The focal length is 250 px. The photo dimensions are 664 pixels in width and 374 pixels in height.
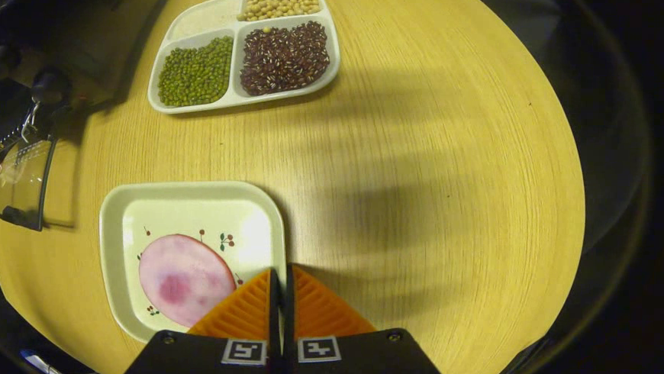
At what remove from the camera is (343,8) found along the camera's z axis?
17.2 cm

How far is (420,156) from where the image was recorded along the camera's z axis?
5.96 inches

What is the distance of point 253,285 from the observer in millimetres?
116

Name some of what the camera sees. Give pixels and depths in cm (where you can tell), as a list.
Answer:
- square plate (191, 206): 14.4 cm
- oven (54, 46)
- divided tray (245, 55): 15.0 cm

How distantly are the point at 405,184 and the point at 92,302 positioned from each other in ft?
1.04

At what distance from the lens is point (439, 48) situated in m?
0.17

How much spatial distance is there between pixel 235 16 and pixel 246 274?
0.769 ft

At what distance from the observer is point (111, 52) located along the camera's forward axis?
0.384 feet

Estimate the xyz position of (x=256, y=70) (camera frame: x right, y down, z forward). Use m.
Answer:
(-0.049, -0.093, 0.146)

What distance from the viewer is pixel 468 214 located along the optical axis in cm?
14.6

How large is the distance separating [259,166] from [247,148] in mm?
17

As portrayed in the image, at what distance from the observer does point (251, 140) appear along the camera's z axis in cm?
15.2

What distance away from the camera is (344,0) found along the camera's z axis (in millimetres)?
174

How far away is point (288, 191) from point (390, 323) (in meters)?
0.12

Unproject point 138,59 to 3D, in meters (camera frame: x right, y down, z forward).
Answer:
(-0.201, -0.159, 0.166)
